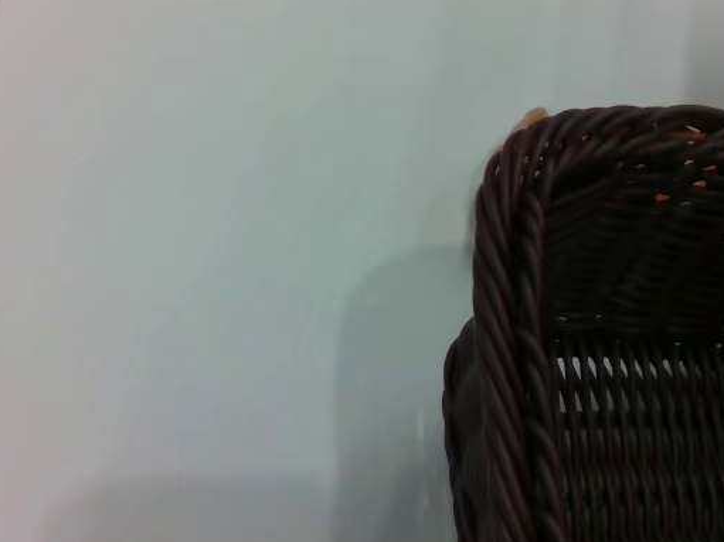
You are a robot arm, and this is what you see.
Work out whether point (131, 429) or point (225, 109) is the more distant one. Answer: point (225, 109)
Depth reading at point (350, 125)? (in m) Answer: 0.44
Give me the range from the camera to point (645, 29). (in m) Answer: 0.48
Taking 0.64 metres as the threshold, is point (12, 520) beyond it from the camera? Answer: no
please estimate depth for point (642, 283)
(in m) Answer: 0.38
Tell me the distance between the camera and point (677, 443). (in m) Answer: 0.38
